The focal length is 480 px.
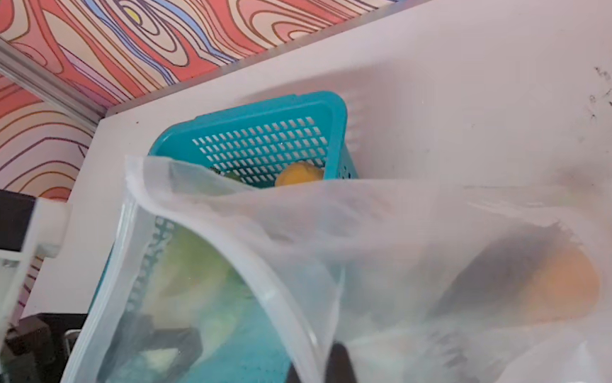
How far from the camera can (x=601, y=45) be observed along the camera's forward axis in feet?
1.337

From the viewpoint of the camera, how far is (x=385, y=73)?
1.791 ft

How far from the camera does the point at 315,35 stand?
0.673 metres

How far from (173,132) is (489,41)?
361 mm

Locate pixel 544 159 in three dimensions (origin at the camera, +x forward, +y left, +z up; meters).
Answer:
(0.402, -0.204, 0.027)

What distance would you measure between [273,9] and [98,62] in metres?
0.359

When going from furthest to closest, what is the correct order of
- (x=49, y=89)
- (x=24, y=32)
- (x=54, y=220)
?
(x=49, y=89)
(x=24, y=32)
(x=54, y=220)

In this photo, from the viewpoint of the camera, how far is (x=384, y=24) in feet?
1.900

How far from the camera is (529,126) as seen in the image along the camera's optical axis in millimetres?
420

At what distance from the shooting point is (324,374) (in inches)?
3.49

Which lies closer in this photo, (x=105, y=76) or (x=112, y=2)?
(x=112, y=2)

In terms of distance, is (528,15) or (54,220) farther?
(528,15)

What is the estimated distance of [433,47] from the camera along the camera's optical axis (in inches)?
20.42

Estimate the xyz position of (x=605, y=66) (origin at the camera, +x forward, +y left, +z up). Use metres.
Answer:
(0.399, -0.264, 0.103)

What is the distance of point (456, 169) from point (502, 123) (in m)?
0.059

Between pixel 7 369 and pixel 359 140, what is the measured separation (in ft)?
1.188

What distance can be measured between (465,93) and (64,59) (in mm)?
698

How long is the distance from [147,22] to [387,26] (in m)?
0.380

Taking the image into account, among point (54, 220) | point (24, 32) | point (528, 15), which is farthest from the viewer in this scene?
point (24, 32)

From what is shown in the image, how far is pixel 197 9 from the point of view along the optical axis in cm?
67.6

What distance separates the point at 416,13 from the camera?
0.554 metres

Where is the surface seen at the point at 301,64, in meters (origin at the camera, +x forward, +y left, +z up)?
(0.643, 0.007, 0.165)
